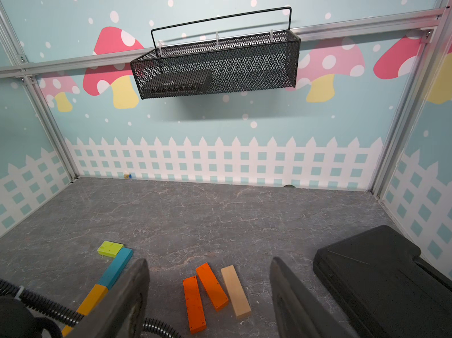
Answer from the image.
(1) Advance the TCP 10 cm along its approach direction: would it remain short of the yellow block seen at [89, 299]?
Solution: Yes.
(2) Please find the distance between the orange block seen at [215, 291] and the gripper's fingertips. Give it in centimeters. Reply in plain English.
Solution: Straight-line range from the fingertips to the orange block seen at [215, 291]: 34.6 cm.
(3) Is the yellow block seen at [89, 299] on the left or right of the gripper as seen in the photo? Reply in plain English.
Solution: To center on the yellow block seen at [89, 299], the arm must translate left.
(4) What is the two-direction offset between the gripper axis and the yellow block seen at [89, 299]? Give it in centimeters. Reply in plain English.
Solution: In gripper coordinates, pointing the fingers straight at the yellow block seen at [89, 299] calls for a shift of 24.7 cm left and 31.8 cm down.
